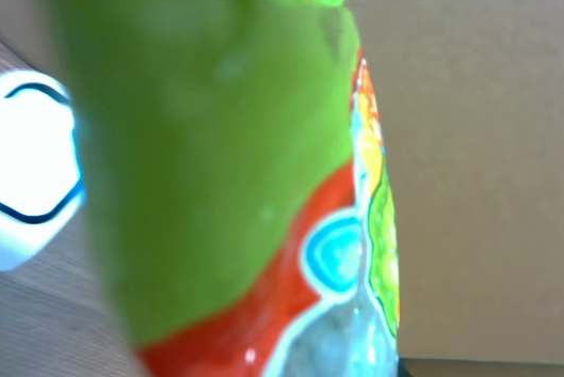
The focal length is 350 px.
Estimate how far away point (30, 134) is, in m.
0.24
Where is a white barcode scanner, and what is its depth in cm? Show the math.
Position in the image: (36, 184)
Opposite edges: (37, 72), (37, 252)
Size in the image = 252 - 72 = 180 px
Real size ≈ 13.0 cm
Depth = focal length · real size / size in the image = 350 · 13.0 / 180 = 25.3 cm
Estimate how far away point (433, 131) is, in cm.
30.7
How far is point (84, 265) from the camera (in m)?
0.31
